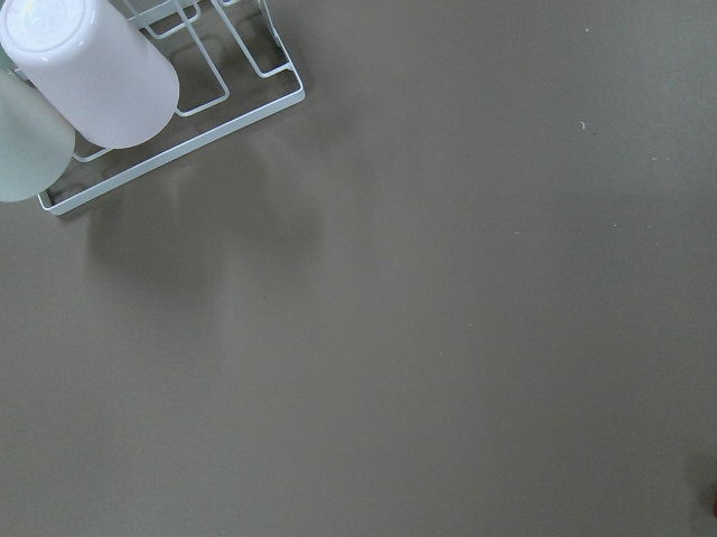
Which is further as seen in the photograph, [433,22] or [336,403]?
[433,22]

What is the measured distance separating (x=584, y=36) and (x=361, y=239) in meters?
0.26

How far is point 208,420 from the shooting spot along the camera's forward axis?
1.269 ft

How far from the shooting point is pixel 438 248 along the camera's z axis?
1.326ft

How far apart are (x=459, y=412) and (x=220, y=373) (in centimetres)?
18.0

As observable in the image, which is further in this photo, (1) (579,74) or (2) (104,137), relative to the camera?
(1) (579,74)

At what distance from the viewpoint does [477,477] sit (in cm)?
36.9

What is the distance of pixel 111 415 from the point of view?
15.41 inches

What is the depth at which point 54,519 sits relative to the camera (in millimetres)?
378

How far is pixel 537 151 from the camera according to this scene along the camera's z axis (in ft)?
1.37

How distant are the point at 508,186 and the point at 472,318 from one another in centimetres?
11.0

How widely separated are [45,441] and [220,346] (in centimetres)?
14.8

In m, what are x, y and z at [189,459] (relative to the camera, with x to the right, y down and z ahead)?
(-0.124, 0.138, 0.382)

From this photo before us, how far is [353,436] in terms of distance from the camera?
0.38 metres

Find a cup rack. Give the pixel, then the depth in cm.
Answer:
(179, 152), 42.7 cm

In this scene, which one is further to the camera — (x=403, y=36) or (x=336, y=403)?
(x=403, y=36)

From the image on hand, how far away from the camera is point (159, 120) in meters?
0.34

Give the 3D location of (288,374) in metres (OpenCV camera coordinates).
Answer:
(-0.053, 0.077, 0.391)
